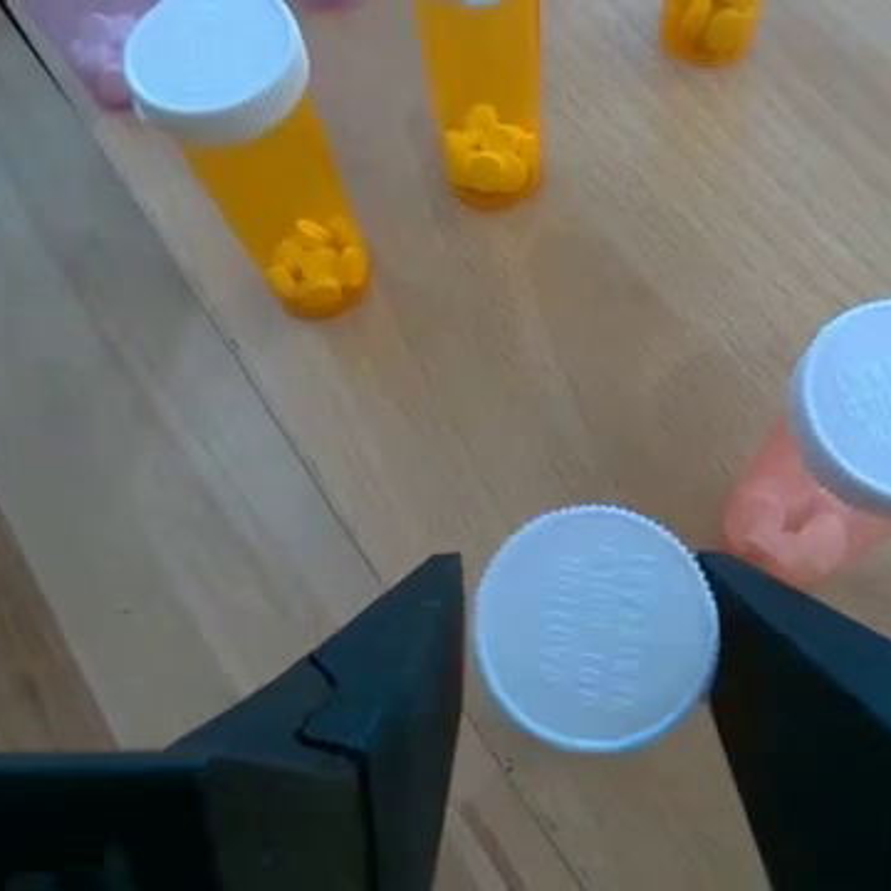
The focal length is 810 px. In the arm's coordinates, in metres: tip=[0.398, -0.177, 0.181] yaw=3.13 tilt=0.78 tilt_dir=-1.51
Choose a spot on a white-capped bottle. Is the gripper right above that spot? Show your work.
White-capped bottle: at (597, 624)
Where the gripper would land: (594, 584)
Offset right in the picture: about -0.001 m
Offset up in the picture: about -0.010 m
Picture right, in the arm's axes = (cos(yaw), sin(yaw)) = (cos(3.13), sin(3.13)) = (-1.000, 0.012)
Picture up, in the arm's axes = (-sin(yaw), cos(yaw)) = (-0.012, -1.000)
Move = offset right * picture right + offset up * picture up = -0.001 * (-1.000, 0.012) + (-0.010) * (-0.012, -1.000) = (0.001, 0.010) m
New position = tip + move = (0.398, -0.177) + (0.001, 0.010) = (0.399, -0.167) m
Distance to move = sqrt(0.001^2 + 0.010^2) = 0.010 m
Lined up (within 0.02 m)? 0.010 < 0.02, so yes
